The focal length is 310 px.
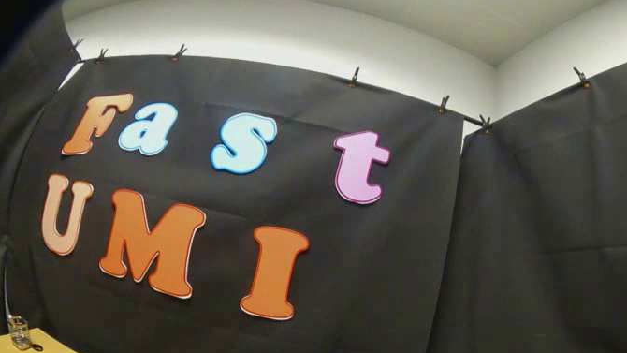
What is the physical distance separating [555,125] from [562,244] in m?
0.36

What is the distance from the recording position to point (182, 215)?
73.3 cm

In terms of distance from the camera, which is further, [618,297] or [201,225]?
[201,225]

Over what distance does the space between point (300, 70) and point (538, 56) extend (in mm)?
1542

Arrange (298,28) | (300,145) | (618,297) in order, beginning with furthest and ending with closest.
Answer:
(298,28)
(300,145)
(618,297)

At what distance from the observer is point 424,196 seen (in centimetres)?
83.1

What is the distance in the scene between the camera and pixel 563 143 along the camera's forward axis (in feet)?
1.72

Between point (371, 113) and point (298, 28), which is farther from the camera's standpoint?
point (298, 28)

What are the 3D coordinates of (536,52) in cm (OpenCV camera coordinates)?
(130.8, -102.3, 139.0)

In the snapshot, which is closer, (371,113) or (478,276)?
(478,276)

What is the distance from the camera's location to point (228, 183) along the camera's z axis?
0.77 metres

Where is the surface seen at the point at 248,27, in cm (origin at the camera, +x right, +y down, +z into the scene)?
(-53.9, -122.9, 188.3)

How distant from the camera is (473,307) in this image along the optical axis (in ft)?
2.08

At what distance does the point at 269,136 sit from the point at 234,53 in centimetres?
137.6

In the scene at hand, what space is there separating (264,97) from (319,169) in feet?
1.01

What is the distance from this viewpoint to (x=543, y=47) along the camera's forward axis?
52.27 inches

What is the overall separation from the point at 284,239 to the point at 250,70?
0.61 metres

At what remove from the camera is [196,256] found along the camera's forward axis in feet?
2.36

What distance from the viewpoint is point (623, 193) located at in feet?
1.06

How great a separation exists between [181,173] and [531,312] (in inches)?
37.05

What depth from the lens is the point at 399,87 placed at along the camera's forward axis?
1.86 metres

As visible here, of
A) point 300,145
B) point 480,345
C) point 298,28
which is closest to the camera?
point 480,345

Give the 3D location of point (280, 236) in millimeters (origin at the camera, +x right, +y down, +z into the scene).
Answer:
(-87, 168, 746)
